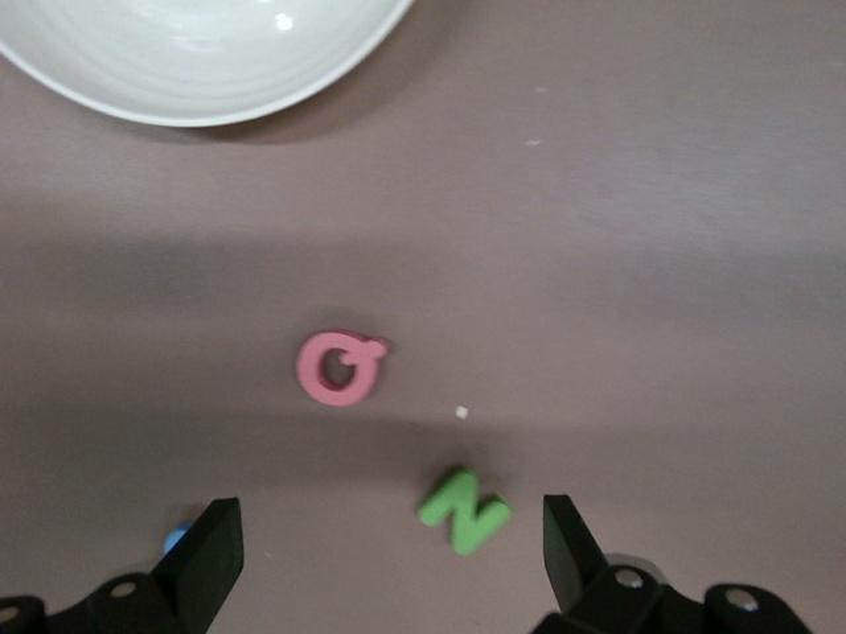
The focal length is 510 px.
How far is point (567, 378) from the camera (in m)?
0.221
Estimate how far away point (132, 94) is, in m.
0.189
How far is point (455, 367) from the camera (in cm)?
22.3
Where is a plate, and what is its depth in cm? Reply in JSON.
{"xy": [163, 62], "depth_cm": 19.7}
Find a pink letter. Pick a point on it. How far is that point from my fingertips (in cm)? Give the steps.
Where the fingertips would meet: pixel (392, 505), depth ≈ 16.4 cm
Pink letter: pixel (362, 353), depth ≈ 21.7 cm
Forward = object depth - fingertip depth = 21.7 - 16.4 = 5.3 cm
Right of the fingertips ≈ -1.6 cm
Down from the fingertips ≈ -4.5 cm
Distance = sqrt(forward^2 + right^2 + down^2) = sqrt(5.3^2 + (-1.6)^2 + (-4.5)^2) = 7.1 cm
